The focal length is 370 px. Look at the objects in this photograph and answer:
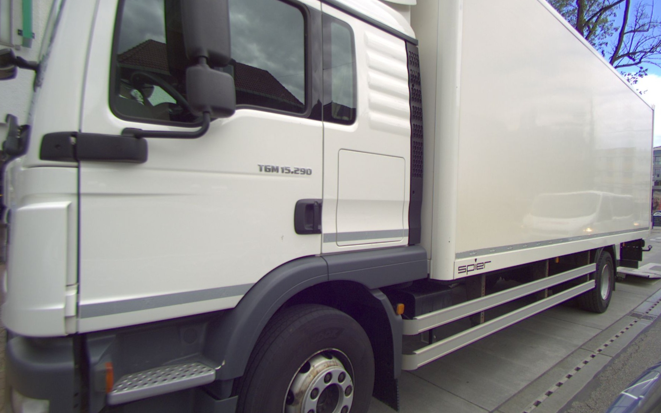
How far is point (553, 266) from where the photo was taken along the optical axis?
5656 millimetres

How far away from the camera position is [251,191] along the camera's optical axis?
170 cm

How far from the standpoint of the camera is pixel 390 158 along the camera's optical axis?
243 cm

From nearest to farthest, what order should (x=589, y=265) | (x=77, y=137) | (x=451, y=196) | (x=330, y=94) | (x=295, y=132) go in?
(x=77, y=137), (x=295, y=132), (x=330, y=94), (x=451, y=196), (x=589, y=265)

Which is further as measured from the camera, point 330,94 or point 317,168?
point 330,94

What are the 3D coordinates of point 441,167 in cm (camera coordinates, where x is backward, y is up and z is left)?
(-268, 27, -80)

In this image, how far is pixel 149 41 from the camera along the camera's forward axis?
4.87 ft

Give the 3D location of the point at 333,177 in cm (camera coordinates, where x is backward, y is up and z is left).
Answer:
(-207, 16, -2)

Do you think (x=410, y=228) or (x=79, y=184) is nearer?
(x=79, y=184)

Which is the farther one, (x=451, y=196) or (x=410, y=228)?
(x=451, y=196)

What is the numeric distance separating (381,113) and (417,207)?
688 millimetres

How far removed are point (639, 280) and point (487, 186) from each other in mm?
7242

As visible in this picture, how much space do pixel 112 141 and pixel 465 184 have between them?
228 centimetres

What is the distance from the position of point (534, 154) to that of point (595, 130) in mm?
1902

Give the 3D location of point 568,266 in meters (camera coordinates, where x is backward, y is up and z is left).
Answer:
(-5.45, -0.85, -3.52)

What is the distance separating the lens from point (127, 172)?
1479 mm

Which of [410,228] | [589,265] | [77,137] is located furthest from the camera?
[589,265]

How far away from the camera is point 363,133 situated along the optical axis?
215 cm

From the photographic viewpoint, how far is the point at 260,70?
158 centimetres

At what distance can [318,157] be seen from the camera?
2064 millimetres

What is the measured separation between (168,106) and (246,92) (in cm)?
38

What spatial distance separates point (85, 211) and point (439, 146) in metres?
2.19

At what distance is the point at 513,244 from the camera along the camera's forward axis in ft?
10.4
